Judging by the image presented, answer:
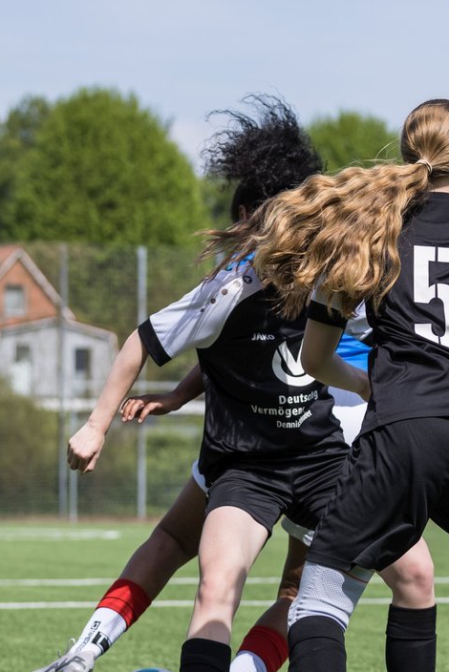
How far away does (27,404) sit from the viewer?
106 feet

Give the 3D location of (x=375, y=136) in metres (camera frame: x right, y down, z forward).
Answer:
(6.68, -8.82, 61.78)

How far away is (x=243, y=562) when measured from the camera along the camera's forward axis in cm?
426

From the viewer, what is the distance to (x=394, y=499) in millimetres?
3506

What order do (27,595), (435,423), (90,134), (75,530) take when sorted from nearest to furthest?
(435,423)
(27,595)
(75,530)
(90,134)

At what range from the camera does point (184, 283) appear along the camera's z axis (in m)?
33.9

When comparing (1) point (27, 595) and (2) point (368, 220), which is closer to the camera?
(2) point (368, 220)

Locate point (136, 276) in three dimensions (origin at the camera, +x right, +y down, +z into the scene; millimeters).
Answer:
(-2122, -1432, 33800)

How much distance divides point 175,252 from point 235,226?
2963 cm

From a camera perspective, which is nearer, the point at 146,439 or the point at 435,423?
the point at 435,423

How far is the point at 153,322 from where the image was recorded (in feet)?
14.4

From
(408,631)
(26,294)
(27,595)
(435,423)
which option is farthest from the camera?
(26,294)

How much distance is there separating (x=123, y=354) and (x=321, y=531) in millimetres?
1023

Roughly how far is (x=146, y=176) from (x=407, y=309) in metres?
52.5

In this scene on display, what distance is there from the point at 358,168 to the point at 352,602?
46.2 inches

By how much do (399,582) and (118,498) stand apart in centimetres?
2824

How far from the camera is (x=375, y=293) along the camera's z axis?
3616 millimetres

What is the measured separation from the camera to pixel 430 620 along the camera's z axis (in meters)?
4.45

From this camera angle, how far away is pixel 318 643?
3602 mm

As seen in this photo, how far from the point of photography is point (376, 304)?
3.64 m

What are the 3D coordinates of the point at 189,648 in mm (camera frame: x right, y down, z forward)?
(-108, 963, 4267)

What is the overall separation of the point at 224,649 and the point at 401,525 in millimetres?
965
